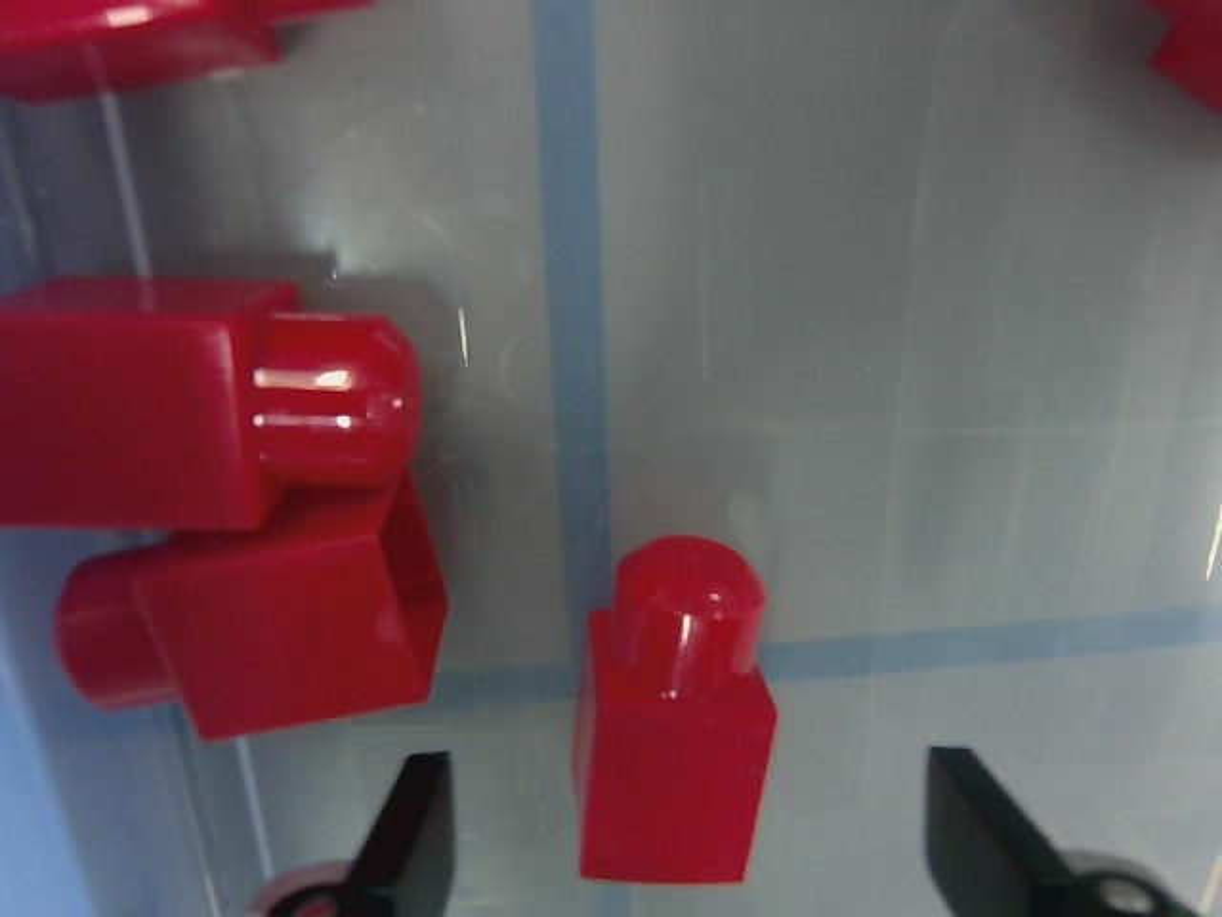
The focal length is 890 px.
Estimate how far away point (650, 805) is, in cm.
15.2
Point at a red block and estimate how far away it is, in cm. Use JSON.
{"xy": [676, 711], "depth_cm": 14.6}
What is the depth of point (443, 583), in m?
0.167
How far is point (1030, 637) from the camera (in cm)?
19.6
